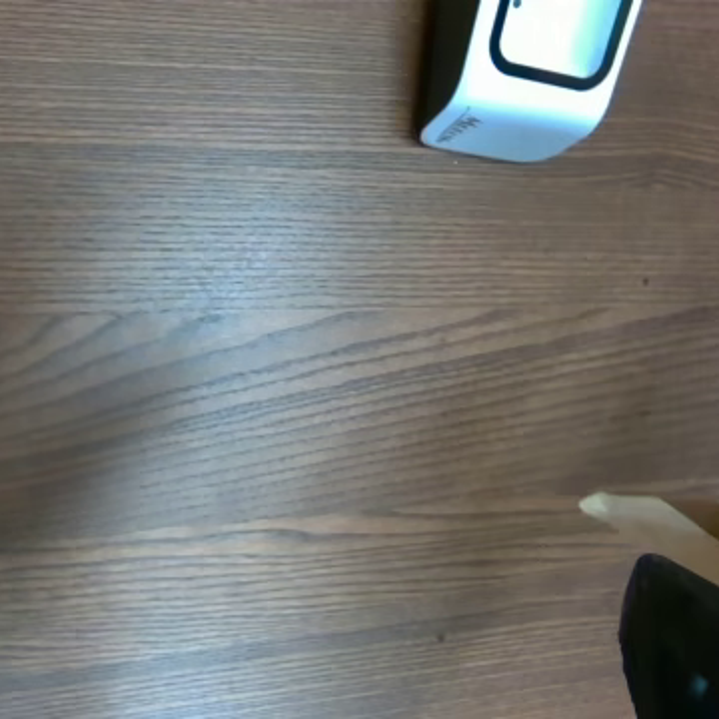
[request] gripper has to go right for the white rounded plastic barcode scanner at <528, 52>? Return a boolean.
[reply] true
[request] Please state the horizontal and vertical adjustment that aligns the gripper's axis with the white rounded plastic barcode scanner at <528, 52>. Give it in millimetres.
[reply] right by 130, then up by 69
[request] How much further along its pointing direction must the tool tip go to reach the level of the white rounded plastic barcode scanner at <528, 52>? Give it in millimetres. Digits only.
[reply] 290
